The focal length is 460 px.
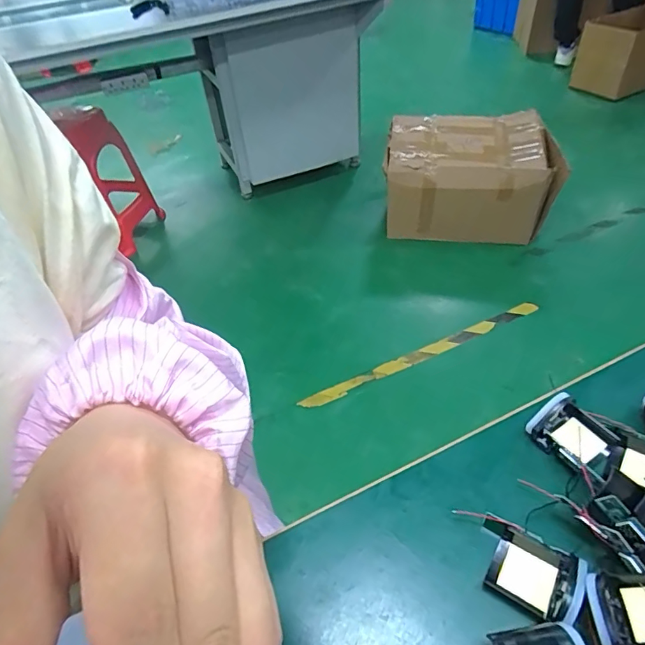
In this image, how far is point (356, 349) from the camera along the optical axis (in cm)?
137.3

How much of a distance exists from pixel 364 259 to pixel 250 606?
5.259ft

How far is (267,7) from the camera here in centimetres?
142.9

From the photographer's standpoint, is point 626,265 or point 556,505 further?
point 626,265

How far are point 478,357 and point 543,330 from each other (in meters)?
0.225

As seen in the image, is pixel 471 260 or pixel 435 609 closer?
pixel 435 609

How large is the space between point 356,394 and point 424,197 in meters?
0.807

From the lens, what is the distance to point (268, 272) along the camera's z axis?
63.05 inches

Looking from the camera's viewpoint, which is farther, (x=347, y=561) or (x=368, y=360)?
(x=368, y=360)

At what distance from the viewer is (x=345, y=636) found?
23.5 centimetres

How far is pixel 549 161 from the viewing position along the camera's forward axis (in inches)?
56.64

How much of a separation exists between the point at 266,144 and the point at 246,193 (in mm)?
215

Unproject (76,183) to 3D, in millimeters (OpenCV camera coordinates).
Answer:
(-143, -81, 266)

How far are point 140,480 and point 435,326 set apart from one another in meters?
1.287

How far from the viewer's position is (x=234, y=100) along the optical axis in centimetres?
177.2

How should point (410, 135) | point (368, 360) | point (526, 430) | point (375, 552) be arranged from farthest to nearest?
point (410, 135), point (368, 360), point (526, 430), point (375, 552)

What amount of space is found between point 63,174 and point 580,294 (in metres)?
1.505

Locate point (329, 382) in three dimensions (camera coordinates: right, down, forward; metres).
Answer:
(0.019, 0.173, 1.311)

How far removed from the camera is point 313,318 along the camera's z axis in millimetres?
1452

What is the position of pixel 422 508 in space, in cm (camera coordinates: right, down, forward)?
(6.1, 11.2, 27.7)

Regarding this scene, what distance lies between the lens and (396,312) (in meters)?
1.403

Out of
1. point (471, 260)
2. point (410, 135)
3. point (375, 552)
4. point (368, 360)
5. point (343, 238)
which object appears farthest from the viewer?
point (343, 238)

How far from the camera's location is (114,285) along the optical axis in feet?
1.004
